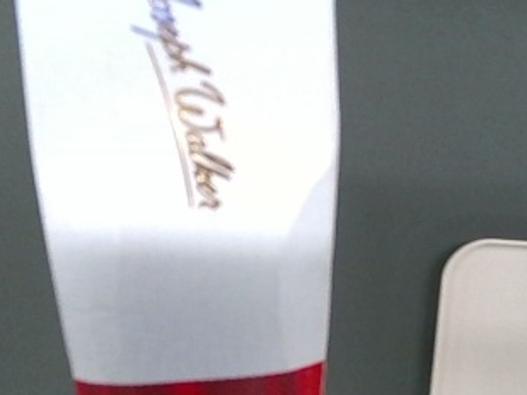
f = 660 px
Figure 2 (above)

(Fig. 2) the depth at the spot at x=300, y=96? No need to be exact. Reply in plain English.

Relative to the camera, the spot at x=300, y=96 sits at a depth of 82 mm.

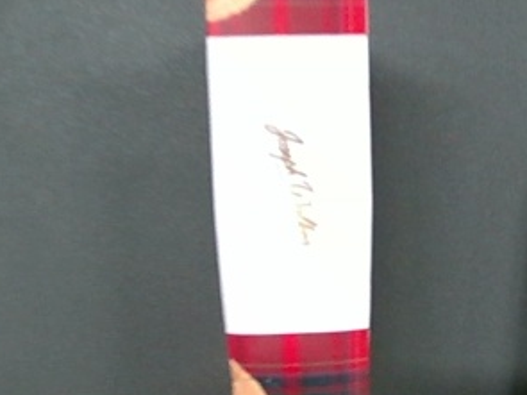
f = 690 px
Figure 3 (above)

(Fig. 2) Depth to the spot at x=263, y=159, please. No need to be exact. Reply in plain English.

The camera sees the spot at x=263, y=159 at a depth of 81 mm.

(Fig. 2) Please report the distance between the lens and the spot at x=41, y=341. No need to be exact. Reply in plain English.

From the lens, the spot at x=41, y=341 is about 524 mm away.

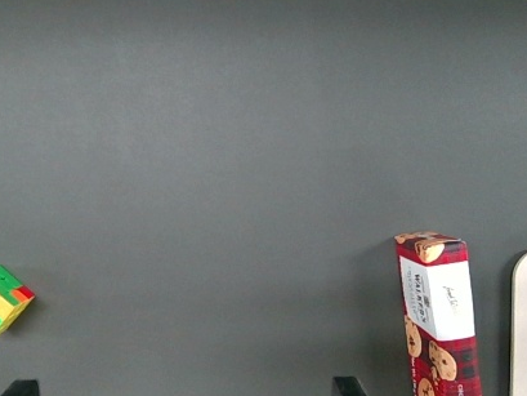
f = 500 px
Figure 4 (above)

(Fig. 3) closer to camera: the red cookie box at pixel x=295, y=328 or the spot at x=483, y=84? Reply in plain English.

Comparing the red cookie box at pixel x=295, y=328 with the spot at x=483, y=84, the nearer to the camera is the red cookie box at pixel x=295, y=328.

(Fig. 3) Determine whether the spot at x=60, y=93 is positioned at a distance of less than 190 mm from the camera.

No.

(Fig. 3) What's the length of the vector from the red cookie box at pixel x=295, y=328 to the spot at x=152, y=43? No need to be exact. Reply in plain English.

A string stretched from the red cookie box at pixel x=295, y=328 to the spot at x=152, y=43 would measure 135 mm.

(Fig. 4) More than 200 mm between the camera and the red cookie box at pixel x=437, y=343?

Yes.

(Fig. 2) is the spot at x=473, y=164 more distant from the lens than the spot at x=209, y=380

Yes.

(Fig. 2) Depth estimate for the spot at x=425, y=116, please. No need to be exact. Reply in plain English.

Looking through the camera, the spot at x=425, y=116 is about 486 mm away.

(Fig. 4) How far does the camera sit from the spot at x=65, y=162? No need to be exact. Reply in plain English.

Along the camera's viewing axis, the spot at x=65, y=162 is 544 mm out.

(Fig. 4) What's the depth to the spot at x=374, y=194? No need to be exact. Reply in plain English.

The z-distance from the camera to the spot at x=374, y=194 is 561 mm.

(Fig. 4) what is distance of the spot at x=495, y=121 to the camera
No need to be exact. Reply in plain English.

The depth of the spot at x=495, y=121 is 563 mm.

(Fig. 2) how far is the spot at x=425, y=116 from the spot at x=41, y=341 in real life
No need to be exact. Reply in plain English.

A string stretched from the spot at x=41, y=341 to the spot at x=425, y=116 would measure 344 mm.

